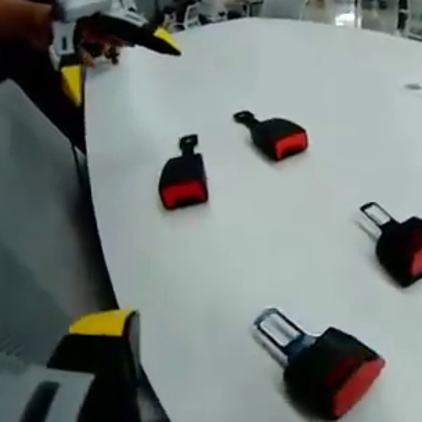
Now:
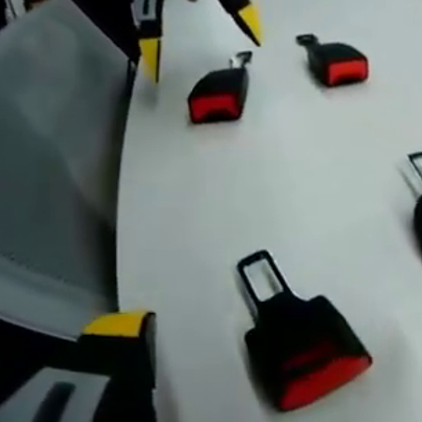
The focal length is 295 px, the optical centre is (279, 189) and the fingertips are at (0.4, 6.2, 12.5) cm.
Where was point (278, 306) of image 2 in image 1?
[303, 344]
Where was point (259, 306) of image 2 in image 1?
[283, 350]
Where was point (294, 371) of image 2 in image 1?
[336, 383]
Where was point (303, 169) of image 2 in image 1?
[277, 235]
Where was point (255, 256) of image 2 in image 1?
[265, 314]
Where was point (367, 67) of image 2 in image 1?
[306, 137]
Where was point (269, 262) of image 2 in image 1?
[278, 315]
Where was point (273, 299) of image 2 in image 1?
[292, 342]
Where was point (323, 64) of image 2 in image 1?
[267, 141]
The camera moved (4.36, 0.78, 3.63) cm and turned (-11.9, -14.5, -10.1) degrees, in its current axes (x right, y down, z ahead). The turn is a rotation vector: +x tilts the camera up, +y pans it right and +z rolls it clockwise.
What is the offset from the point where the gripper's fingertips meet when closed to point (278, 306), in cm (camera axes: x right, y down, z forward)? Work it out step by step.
Same point in image 1: (303, 344)
Lens distortion: large, but it mostly cancels out here
With the camera's turn undone = (303, 344) rotated by (11.9, 14.5, 10.1) degrees = (354, 285)
Disparity in x = 354 - 278 = 76 px
Pixels from centre = 354 - 279 = 75 px
Depth = (focal length · move right - pixels from centre · move ahead) / disparity = (295 · 4.36 - 75 · 3.63) / 76 = (1286.2 - 272.25) / 76 = 1013.95 / 76 = 13.3 cm
Right of the camera ≈ 0.0 cm
Down from the camera ≈ 5.6 cm
From the fingertips = (right, down, depth) - fingertips = (0.0, 5.6, 13.3) - (0.4, 6.2, 12.5) = (-0.4, -0.6, 0.8) cm
Between the fingers? maybe
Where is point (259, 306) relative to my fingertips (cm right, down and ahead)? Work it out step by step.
Same point in image 1: (283, 350)
Lens distortion: large, but it mostly cancels out here
With the camera's turn undone = (283, 350) rotated by (11.9, 14.5, 10.1) degrees = (334, 285)
Disparity in x = 334 - 259 = 75 px
Pixels from centre = 334 - 279 = 55 px
Depth = (focal length · move right - pixels from centre · move ahead) / disparity = (295 · 4.36 - 55 · 3.63) / 75 = (1286.2 - 199.65) / 75 = 1086.55 / 75 = 14.5 cm
Right of the camera ≈ -1.0 cm
Down from the camera ≈ 6.1 cm
From the fingertips = (right, down, depth) - fingertips = (-1.0, 6.1, 14.5) - (0.4, 6.2, 12.5) = (-1.4, -0.1, 2.0) cm
Between the fingers? no
